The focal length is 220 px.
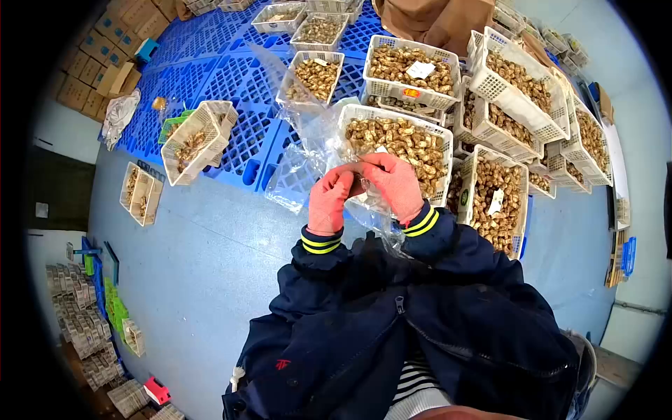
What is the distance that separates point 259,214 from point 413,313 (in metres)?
1.328

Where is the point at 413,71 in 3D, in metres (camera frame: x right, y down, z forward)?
(0.280, -0.631, 0.808)

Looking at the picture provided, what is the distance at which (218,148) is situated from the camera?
3.561 ft

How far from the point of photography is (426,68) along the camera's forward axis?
2.617 ft

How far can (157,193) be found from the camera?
1.305 m

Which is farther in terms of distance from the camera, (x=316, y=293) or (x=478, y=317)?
(x=316, y=293)

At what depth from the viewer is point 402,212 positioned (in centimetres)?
32.9

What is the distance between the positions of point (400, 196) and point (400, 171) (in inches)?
1.58

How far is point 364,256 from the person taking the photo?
1.804ft

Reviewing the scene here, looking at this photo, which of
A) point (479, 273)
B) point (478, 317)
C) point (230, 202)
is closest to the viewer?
point (478, 317)

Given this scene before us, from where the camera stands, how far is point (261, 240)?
1339mm

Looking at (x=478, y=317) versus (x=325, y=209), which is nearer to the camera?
(x=478, y=317)

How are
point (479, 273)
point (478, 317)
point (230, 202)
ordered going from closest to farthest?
point (478, 317)
point (479, 273)
point (230, 202)

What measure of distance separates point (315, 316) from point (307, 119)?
1.189m

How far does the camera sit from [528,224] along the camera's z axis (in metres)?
1.283

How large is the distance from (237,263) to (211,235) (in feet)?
0.985

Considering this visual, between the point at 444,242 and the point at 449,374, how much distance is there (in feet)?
0.679

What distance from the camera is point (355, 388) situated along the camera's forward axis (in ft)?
0.455

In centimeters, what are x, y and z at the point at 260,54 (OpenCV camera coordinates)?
(-78.0, -133.3, 136.0)

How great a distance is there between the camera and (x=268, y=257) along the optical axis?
1331 mm

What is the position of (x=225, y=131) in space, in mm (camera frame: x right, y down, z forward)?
(-855, -530, 1204)

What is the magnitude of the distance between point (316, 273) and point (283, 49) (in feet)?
5.767

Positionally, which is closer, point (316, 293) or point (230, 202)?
point (316, 293)
